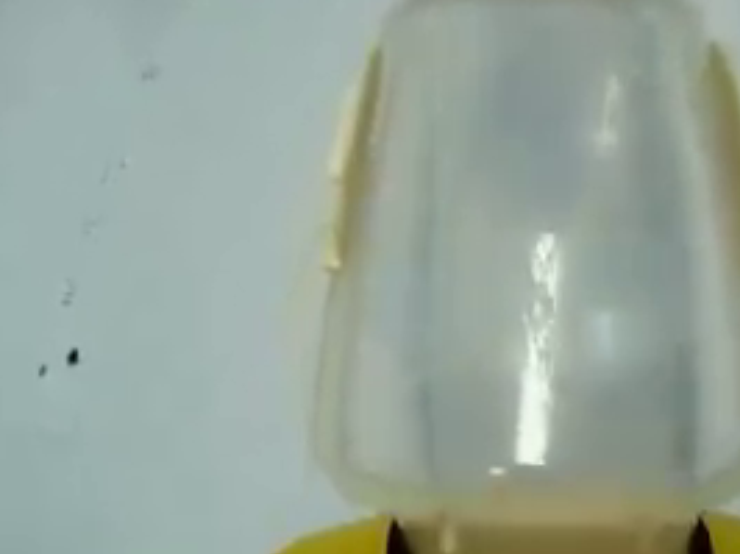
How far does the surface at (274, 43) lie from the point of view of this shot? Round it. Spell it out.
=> thirty-seven centimetres
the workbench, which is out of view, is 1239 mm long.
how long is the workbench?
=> 1239 mm
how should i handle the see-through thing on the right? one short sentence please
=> hold it gently by the sides so you don't squash or scratch it.
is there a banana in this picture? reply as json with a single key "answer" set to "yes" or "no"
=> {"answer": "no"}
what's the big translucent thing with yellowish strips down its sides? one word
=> container
